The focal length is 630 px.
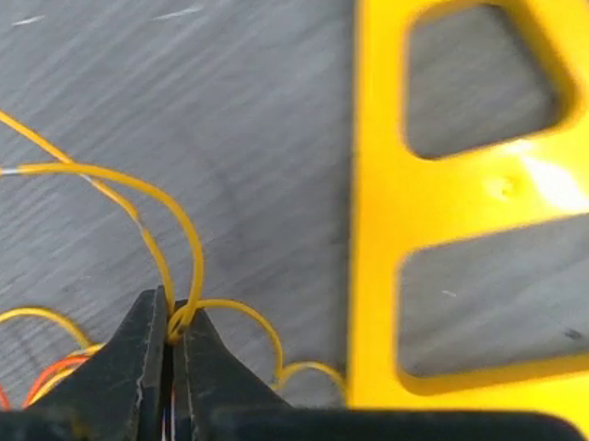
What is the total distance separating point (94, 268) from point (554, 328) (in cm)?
12.1

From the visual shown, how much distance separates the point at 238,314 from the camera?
0.565 ft

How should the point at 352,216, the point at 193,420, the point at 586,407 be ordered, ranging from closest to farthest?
1. the point at 193,420
2. the point at 586,407
3. the point at 352,216

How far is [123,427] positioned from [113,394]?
1.3 centimetres

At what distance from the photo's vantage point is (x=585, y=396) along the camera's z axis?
0.15 m

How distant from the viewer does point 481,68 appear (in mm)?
160

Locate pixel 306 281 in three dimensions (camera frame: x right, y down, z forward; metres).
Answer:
(0.002, 0.016, 0.169)

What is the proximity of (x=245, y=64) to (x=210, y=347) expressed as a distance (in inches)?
3.50

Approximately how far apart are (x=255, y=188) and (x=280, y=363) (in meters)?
0.05

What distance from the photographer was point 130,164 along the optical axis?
0.17 meters

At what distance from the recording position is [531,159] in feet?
0.48

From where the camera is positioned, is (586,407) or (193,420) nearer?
(193,420)

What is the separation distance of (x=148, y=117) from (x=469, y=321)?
0.10 m

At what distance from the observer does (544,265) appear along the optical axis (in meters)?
0.16

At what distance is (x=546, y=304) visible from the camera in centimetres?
16.1

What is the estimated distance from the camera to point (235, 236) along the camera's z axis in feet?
0.56

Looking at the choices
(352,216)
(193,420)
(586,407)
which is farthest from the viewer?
(352,216)

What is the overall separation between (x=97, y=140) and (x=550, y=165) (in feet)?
0.38

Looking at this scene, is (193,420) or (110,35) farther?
(110,35)

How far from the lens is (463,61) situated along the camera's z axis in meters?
0.16

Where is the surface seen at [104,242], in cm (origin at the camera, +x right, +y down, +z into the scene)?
(-5.6, 0.6, 17.7)

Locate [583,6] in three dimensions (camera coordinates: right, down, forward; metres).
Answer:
(0.059, -0.044, 0.143)
